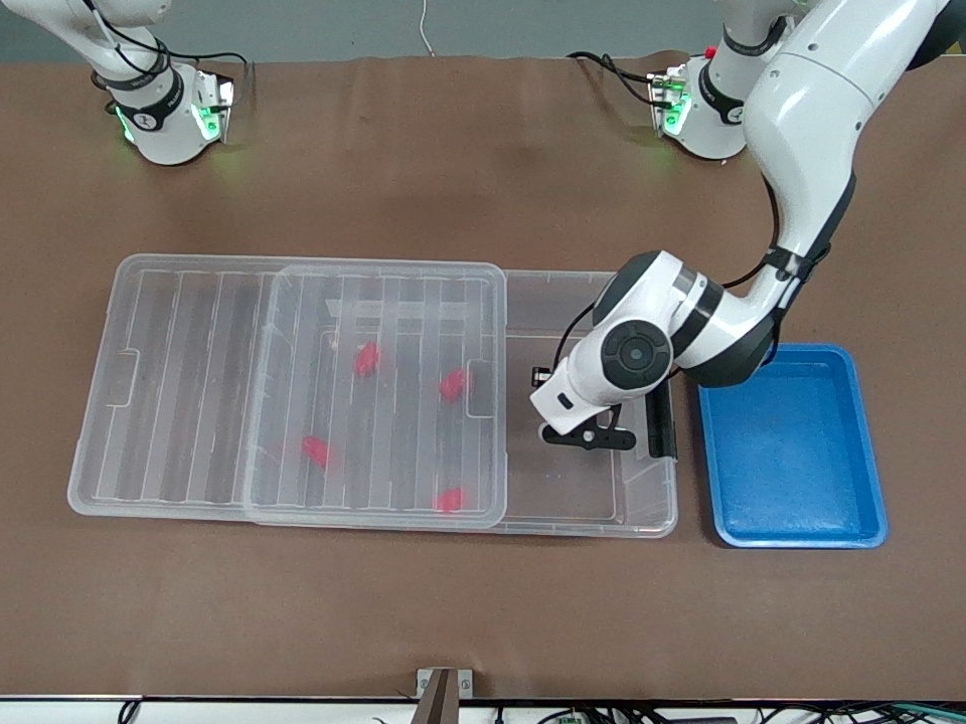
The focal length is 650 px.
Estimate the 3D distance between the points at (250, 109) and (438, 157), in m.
0.41
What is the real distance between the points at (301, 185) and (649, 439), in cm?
82.0
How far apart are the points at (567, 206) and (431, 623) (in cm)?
79.6
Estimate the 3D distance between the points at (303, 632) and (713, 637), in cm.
62.6
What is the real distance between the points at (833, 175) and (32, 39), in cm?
291.5
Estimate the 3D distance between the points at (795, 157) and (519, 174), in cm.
69.8
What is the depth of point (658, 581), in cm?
101.2
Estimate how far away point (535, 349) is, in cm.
115.3
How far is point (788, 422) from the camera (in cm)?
109.5
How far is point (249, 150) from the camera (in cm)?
131.8
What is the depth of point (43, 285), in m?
1.22
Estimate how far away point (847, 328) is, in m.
1.16
